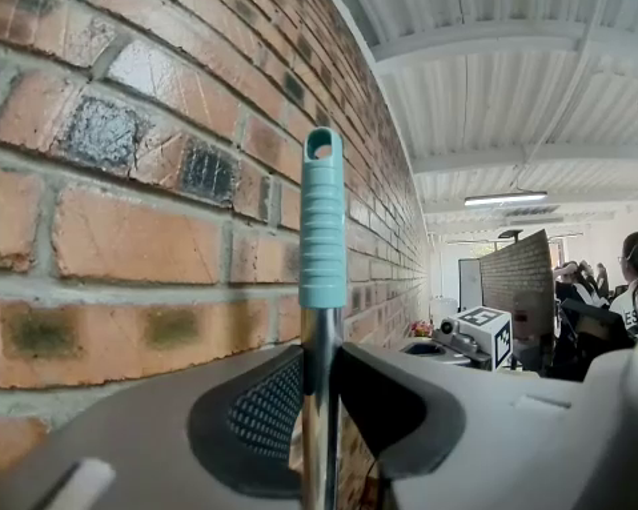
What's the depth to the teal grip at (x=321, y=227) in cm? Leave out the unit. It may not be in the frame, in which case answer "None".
9.7
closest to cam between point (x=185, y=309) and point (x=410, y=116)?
point (x=185, y=309)
